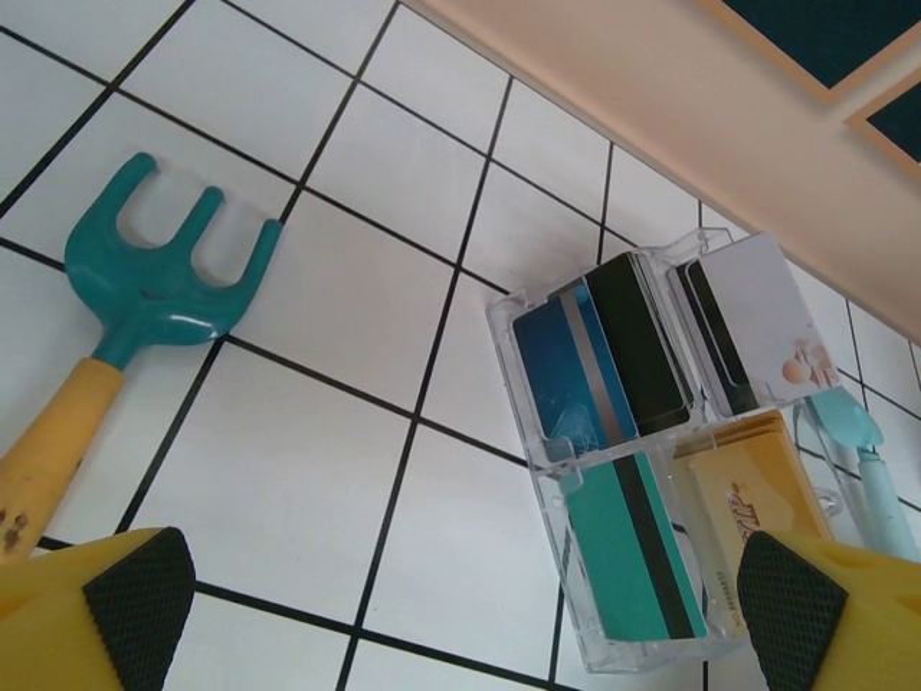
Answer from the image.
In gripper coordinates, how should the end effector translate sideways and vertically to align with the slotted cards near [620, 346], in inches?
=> right by 3.2, then down by 2.2
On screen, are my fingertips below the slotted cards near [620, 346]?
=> yes
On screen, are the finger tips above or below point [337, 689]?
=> above
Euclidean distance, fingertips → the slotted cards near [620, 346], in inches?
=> 8.6
